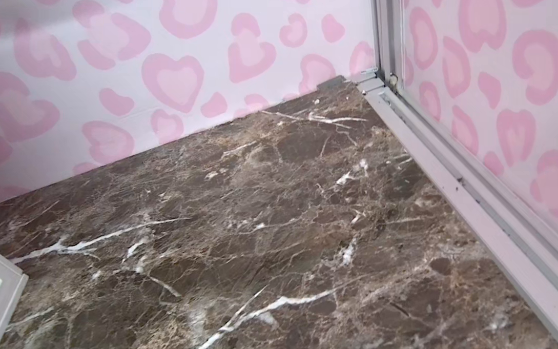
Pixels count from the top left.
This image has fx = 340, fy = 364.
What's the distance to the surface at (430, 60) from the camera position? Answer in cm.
approx. 42.8 centimeters
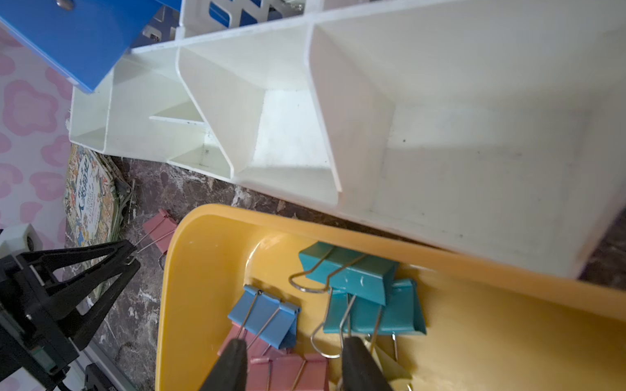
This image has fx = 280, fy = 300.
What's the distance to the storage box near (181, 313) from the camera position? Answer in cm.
approx. 17.9 centimeters
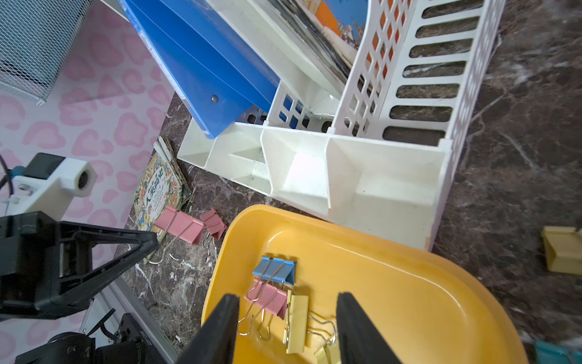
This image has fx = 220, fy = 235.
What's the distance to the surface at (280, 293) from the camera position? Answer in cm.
approx. 25.0 centimeters
